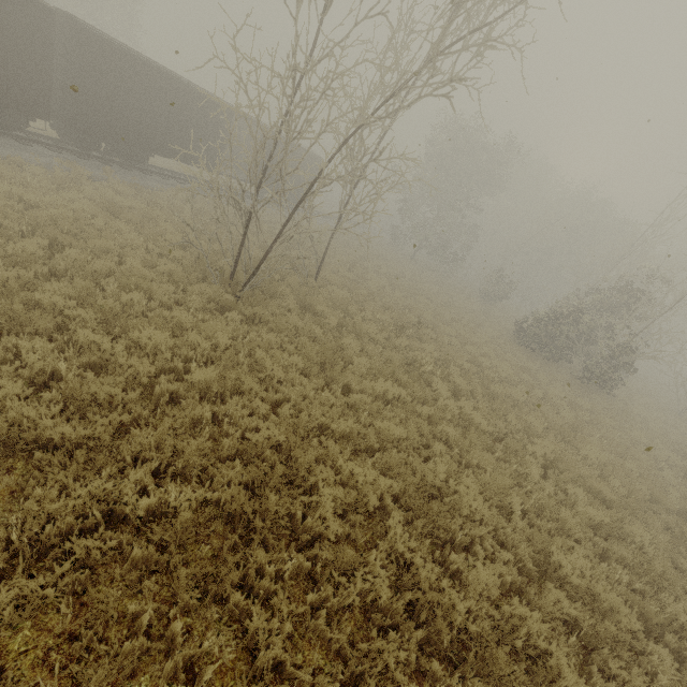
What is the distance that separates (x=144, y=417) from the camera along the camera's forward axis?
17.4 ft

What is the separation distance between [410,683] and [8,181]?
1500 cm

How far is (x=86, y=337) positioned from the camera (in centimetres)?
608

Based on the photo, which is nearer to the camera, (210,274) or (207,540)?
(207,540)

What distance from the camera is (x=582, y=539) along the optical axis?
7039mm

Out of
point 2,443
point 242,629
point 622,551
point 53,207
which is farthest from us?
point 53,207

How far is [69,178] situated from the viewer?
1334 centimetres

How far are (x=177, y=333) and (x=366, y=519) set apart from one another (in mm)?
5358

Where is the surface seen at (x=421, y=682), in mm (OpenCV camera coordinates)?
(886, 3855, 3910)

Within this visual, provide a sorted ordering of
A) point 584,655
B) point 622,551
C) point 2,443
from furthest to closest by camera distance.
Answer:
1. point 622,551
2. point 584,655
3. point 2,443

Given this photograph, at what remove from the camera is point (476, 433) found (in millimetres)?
8781

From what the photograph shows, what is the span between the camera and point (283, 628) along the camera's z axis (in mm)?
3543

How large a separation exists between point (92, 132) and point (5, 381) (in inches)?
616

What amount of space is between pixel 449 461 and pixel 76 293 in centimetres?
818

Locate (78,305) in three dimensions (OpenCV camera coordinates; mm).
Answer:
(-5248, -756, 6812)

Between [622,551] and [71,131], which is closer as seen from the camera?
[622,551]

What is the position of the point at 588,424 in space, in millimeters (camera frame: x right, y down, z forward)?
(9489, 3135, 13289)

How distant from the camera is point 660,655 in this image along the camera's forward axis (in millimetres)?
5250

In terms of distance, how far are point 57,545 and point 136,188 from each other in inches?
665

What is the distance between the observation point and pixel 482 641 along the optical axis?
13.6ft

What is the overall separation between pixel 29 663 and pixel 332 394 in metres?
6.01

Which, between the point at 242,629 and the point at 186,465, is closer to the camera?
the point at 242,629

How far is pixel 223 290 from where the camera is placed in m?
10.4
